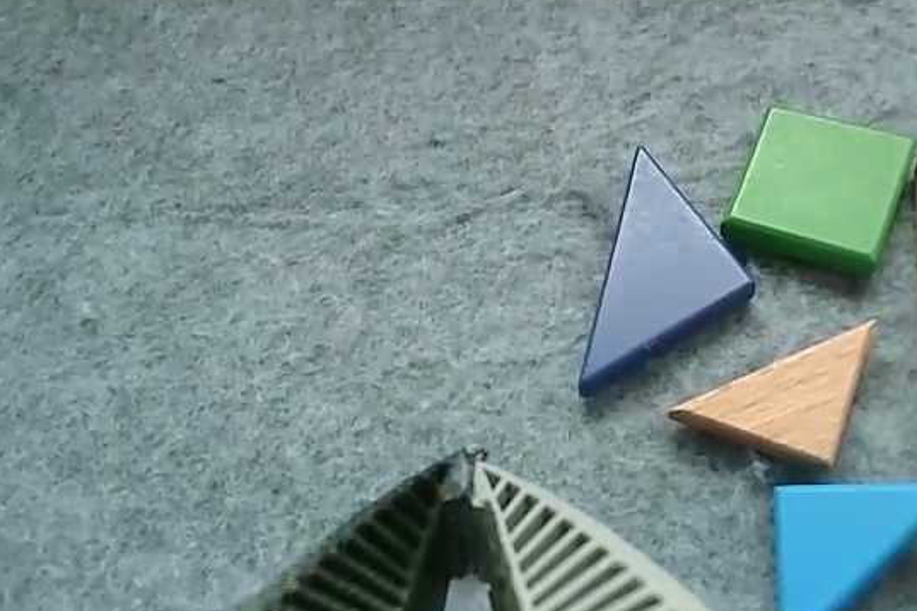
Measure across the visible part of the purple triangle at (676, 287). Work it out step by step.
True size ~ 3.1 cm
Endpoints: (607, 270), (742, 304)
Apparent size = sqrt((742 - 607)**2 + (304 - 270)**2) = 139 px
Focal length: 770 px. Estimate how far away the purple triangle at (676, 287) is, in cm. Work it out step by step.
Distance = focal length * true size / apparent size = 770 * 3.1 / 139 = 17.2 cm
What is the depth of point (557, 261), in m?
0.193
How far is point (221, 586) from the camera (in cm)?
18.0
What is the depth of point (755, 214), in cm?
17.6
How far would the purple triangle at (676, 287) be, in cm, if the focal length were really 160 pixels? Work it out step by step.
Distance = focal length * true size / apparent size = 160 * 3.1 / 139 = 3.6 cm
